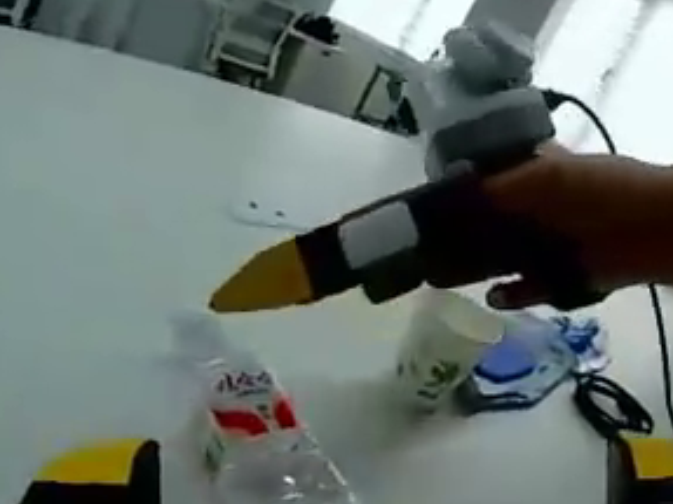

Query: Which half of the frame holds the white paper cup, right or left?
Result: right
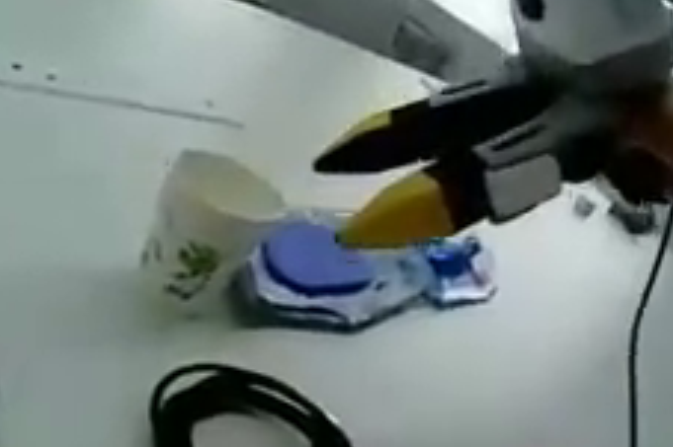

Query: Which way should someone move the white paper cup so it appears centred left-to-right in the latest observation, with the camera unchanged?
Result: right
